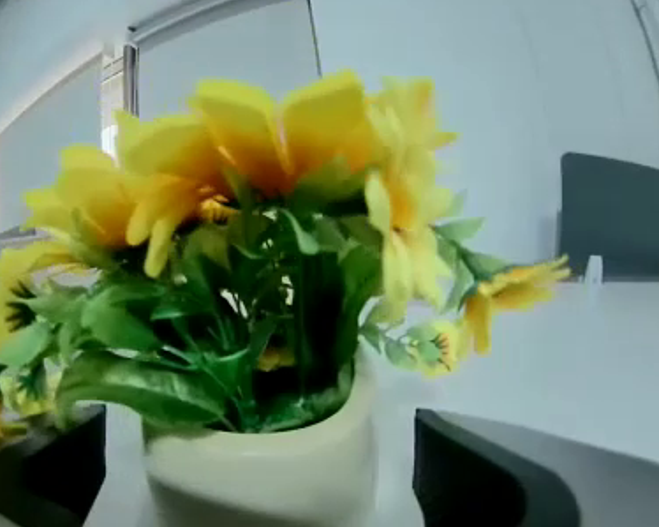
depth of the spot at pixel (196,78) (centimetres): 74.3
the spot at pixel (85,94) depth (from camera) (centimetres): 71.1
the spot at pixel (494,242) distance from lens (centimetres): 59.5
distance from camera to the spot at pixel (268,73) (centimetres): 73.4
